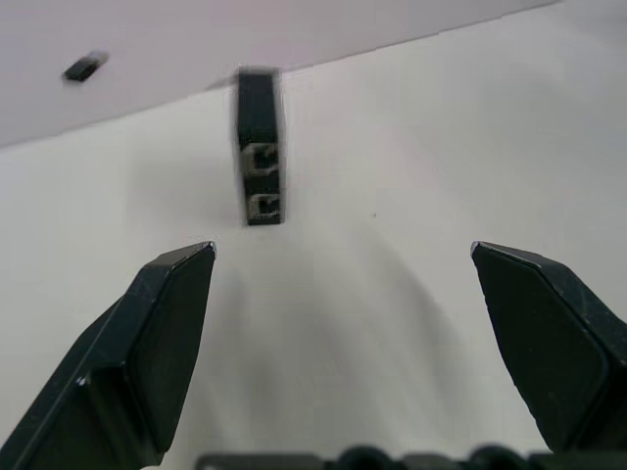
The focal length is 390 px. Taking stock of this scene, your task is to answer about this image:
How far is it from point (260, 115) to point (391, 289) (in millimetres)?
88

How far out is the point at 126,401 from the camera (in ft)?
0.200

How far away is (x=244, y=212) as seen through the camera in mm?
173

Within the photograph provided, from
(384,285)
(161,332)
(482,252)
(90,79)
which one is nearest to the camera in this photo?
(161,332)

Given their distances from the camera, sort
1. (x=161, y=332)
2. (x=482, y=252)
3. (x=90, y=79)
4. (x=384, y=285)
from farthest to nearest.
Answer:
(x=90, y=79) > (x=384, y=285) > (x=482, y=252) > (x=161, y=332)

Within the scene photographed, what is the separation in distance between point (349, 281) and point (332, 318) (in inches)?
0.73

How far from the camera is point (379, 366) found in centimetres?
14.0

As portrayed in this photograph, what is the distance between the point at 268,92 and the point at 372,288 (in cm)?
9.2

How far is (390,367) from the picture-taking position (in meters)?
0.139

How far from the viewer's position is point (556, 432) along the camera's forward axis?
7.1 centimetres

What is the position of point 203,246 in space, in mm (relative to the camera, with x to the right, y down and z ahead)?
(-28, 2, 100)

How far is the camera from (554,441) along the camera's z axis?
0.071 meters

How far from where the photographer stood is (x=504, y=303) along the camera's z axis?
3.52 inches

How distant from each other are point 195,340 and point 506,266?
7.2cm

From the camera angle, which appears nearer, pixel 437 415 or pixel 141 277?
pixel 141 277

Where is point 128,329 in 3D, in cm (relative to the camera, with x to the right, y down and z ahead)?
(-3.0, 1.5, 6.3)

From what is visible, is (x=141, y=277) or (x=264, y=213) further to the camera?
(x=264, y=213)

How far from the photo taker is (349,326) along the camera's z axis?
14.9cm

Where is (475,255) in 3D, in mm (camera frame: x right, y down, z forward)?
(45, 5, 105)

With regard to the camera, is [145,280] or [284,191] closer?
[145,280]

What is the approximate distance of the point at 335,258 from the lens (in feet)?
0.552

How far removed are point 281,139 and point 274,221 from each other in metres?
0.042

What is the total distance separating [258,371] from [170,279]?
2.80 inches
